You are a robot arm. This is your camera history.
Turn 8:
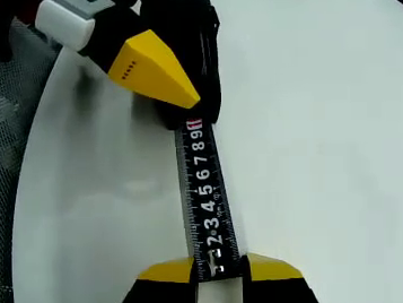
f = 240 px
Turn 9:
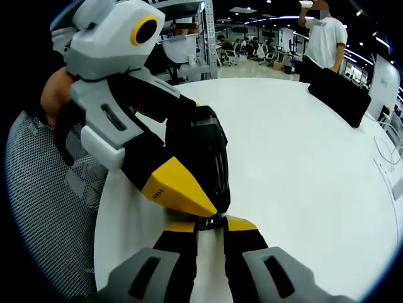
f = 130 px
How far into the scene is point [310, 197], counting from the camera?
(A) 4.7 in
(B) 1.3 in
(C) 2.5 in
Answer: A
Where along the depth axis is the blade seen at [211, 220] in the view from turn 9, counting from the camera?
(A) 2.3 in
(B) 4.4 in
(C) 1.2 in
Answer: B
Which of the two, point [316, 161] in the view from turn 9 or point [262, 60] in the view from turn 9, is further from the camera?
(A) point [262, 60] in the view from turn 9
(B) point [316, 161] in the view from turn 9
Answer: A
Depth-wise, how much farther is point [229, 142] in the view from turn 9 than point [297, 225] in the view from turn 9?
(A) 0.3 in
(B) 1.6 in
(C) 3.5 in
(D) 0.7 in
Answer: C
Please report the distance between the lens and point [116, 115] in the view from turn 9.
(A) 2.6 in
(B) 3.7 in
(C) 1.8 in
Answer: A
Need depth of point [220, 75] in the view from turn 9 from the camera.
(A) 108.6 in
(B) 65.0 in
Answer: A
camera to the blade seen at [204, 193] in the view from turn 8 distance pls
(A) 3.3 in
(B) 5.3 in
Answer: B
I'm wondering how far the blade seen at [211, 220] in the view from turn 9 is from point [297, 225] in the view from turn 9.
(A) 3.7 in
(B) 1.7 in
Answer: A
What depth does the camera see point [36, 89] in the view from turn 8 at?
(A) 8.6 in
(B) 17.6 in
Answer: A
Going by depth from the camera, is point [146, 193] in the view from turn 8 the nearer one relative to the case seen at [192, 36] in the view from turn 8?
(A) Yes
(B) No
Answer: B
